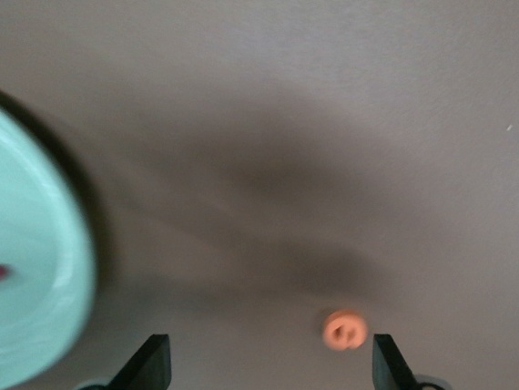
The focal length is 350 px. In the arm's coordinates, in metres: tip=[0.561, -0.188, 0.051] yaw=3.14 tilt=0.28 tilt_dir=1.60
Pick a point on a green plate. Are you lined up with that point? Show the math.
Green plate: pixel (47, 289)
Going straight down, the gripper lands at: (276, 275)
Error right in the image ≈ -0.136 m
Error up in the image ≈ 0.000 m
Image right, in the arm's axes = (cos(yaw), sin(yaw)) = (cos(3.14), sin(3.14)) = (-1.000, 0.002)
Image up, in the arm's axes = (-sin(yaw), cos(yaw)) = (-0.002, -1.000)
Move = error right × image right + error up × image up = -0.136 × (-1.000, 0.002) + 0.000 × (-0.002, -1.000) = (0.136, 0.000) m
Goal = tip + move = (0.561, -0.188) + (0.136, 0.000) = (0.697, -0.188) m
Distance to move = √(0.136² + 0.000²) = 0.136 m
Lined up (within 0.02 m)? 0.136 ≥ 0.02, so no
